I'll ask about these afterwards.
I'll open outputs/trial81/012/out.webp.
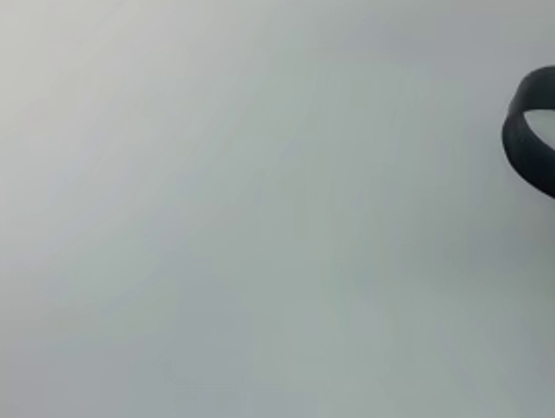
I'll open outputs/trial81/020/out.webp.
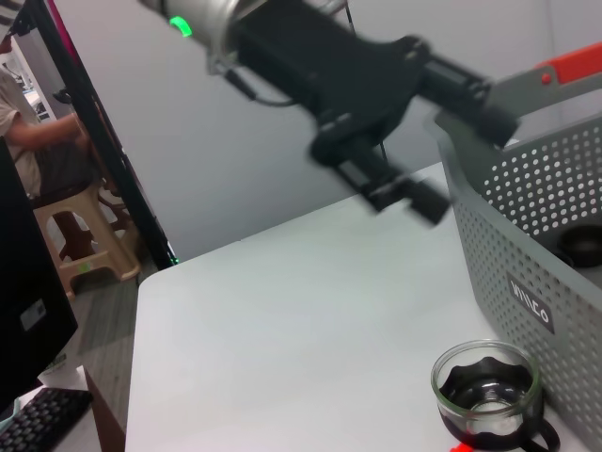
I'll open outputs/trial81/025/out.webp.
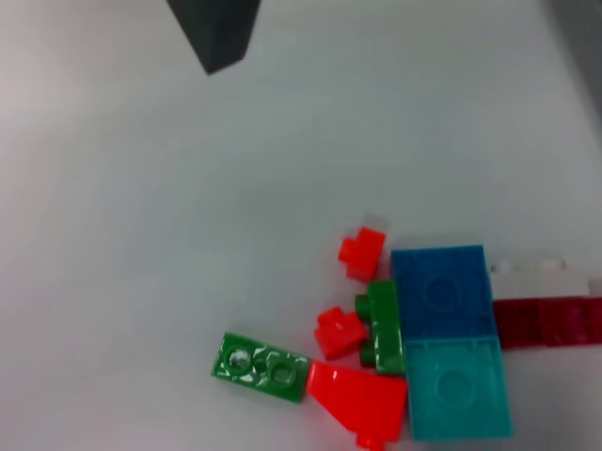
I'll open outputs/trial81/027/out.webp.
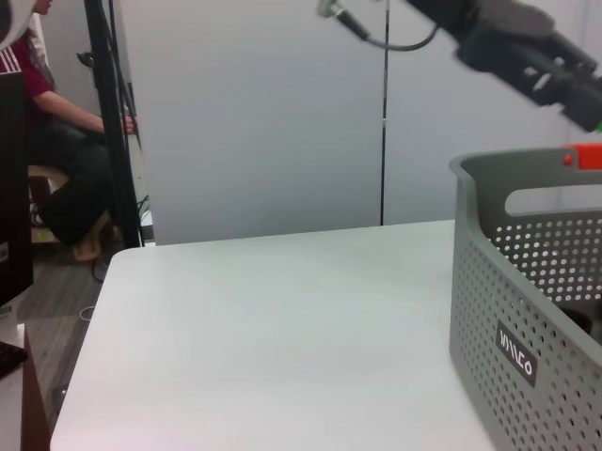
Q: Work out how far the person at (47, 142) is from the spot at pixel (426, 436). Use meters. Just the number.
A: 2.224
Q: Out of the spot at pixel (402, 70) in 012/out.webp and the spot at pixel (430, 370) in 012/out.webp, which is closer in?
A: spot at pixel (430, 370) in 012/out.webp
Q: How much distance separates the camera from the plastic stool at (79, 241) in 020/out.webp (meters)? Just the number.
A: 2.687
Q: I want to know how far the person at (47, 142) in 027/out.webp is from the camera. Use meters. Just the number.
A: 2.304
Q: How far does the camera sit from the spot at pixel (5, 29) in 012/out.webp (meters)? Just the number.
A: 0.313
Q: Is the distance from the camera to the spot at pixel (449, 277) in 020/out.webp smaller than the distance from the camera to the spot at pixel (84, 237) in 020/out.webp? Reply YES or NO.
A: YES
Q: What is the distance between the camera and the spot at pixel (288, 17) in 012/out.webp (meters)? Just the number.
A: 0.300
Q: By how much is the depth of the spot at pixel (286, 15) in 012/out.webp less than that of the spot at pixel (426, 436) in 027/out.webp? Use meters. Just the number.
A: 0.162
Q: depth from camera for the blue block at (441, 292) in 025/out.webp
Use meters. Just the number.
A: 0.197
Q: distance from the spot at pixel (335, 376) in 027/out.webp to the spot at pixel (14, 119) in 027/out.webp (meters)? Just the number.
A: 0.614
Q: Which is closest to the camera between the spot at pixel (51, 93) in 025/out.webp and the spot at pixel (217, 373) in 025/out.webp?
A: spot at pixel (217, 373) in 025/out.webp
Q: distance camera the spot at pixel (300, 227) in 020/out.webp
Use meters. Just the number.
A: 0.810
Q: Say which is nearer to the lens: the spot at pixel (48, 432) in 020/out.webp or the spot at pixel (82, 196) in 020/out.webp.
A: spot at pixel (48, 432) in 020/out.webp
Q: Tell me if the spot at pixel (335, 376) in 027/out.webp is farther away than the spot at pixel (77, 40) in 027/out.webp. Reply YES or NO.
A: NO
